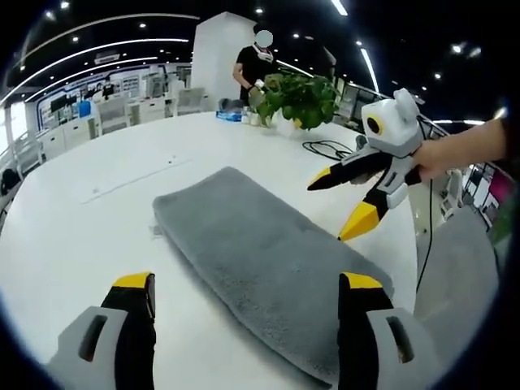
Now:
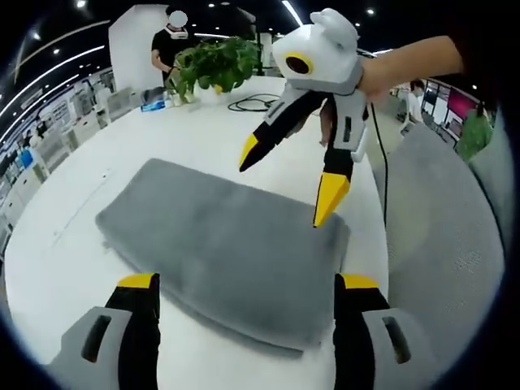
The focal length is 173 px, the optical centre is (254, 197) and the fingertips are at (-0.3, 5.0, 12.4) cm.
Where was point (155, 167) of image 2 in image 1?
[231, 176]
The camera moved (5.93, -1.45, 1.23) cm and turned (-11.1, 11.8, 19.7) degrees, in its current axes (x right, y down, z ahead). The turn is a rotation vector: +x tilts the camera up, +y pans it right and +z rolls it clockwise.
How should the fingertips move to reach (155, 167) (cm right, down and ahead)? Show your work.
Same point in image 1: (231, 176)
Lens distortion: too large to triangulate
Depth ~ 27.9 cm
Right of the camera ~ -18.3 cm
Down from the camera ~ -5.5 cm
Offset = (right, down, depth) - fingertips = (-18.3, -5.5, 27.9) - (-0.3, 5.0, 12.4) = (-18.0, -10.5, 15.5) cm
Between the fingers? no
